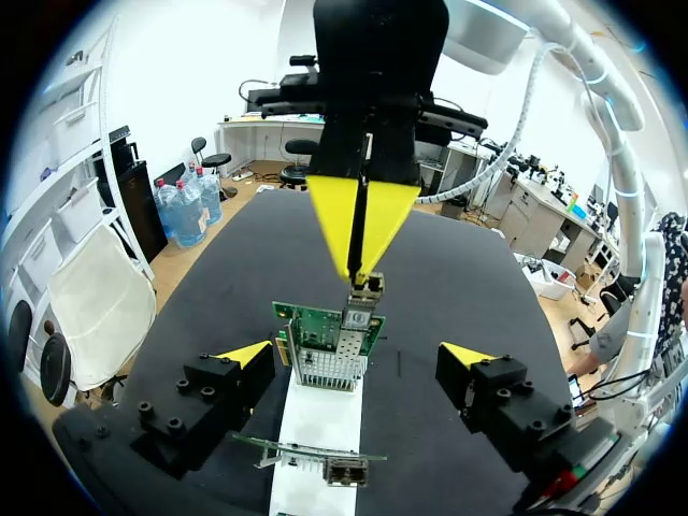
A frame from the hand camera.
Query: What's the range from the camera to the spot at pixel <307, 259>?
Result: Roughly 0.374 m from the viewpoint.
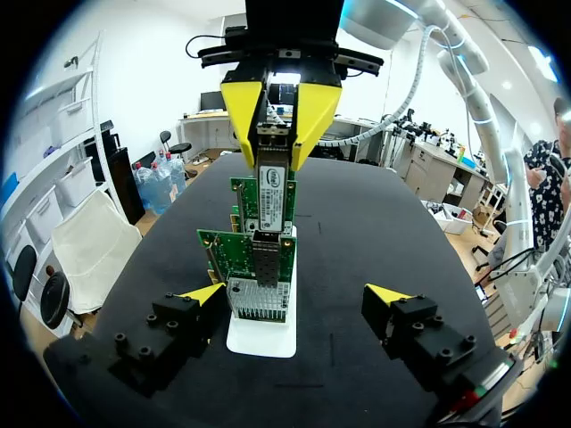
Query: What's the range from the camera to the spot at pixel <294, 354>?
Result: Roughly 0.174 m from the viewpoint.
